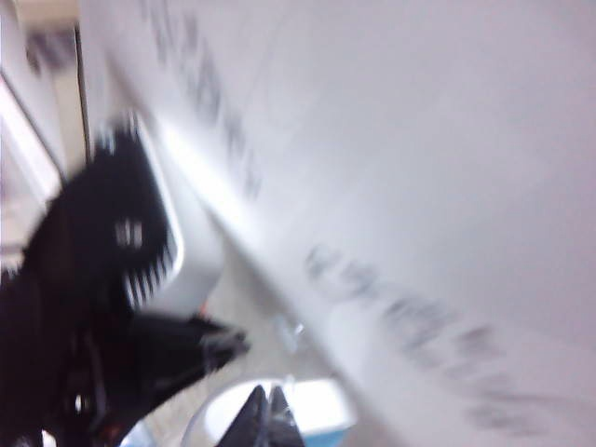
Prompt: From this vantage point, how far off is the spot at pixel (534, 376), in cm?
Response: 8.4

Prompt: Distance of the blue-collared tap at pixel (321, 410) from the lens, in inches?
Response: 5.4

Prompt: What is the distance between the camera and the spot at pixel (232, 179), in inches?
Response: 5.2

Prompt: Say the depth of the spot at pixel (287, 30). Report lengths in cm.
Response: 9.3

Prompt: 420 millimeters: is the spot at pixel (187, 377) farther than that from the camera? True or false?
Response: False

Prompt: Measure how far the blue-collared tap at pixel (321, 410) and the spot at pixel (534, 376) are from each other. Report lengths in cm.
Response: 7.2

